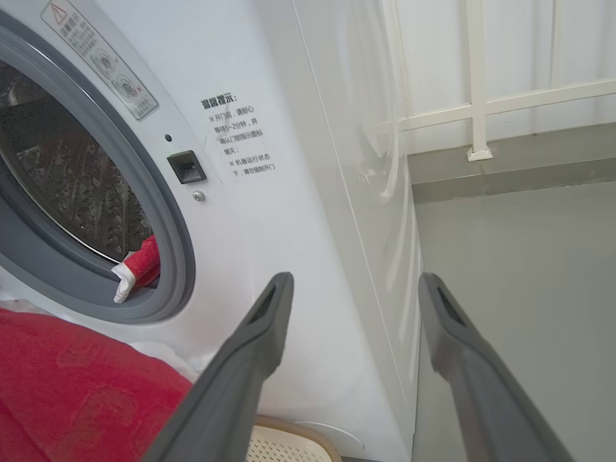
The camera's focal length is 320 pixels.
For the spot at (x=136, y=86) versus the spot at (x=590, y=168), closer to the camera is the spot at (x=136, y=86).
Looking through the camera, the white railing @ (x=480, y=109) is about 81.9 cm away.
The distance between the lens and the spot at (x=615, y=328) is 43.6 cm.
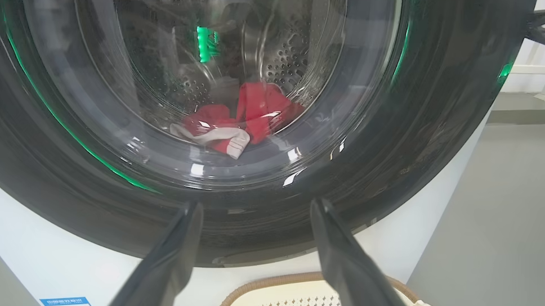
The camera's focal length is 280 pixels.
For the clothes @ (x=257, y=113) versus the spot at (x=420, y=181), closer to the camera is the spot at (x=420, y=181).
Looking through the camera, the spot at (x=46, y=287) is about 33.8 cm away.
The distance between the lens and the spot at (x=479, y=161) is 86.5 cm.
